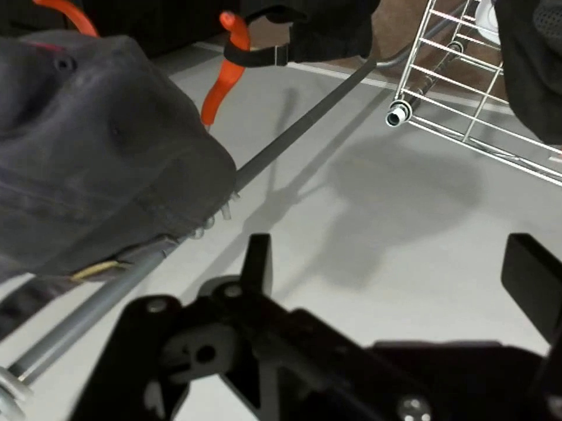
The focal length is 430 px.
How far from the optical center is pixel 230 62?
17.27 inches

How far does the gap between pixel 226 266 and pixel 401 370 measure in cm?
68.6

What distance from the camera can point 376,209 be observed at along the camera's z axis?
0.888m

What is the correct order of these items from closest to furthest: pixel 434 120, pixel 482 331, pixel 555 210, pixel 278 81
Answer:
pixel 482 331, pixel 555 210, pixel 434 120, pixel 278 81

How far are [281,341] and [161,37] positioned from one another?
55.01 inches

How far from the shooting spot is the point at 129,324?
10.3 centimetres

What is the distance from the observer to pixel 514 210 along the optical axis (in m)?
0.881

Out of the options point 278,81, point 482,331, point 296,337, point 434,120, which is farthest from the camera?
point 278,81

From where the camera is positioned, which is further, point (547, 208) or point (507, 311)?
point (547, 208)

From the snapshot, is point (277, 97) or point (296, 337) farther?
point (277, 97)

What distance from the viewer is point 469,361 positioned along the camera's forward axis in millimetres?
89

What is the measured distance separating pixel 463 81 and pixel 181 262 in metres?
1.119

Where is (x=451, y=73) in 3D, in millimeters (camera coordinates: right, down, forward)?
(566, -454, 1389)

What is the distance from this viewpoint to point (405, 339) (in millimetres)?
636

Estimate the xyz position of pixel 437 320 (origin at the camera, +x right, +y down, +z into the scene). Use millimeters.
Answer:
(247, 175, 663)

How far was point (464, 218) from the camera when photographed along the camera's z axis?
0.861 m

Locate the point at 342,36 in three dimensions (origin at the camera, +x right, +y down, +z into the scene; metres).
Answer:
(0.072, -0.203, 0.497)

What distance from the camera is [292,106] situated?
51.15 inches

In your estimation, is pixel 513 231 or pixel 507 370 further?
pixel 513 231

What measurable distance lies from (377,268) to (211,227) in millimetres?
324

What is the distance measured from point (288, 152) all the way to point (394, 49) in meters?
0.676

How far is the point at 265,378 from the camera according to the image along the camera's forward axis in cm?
9.8

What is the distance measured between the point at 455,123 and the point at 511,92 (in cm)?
84.4
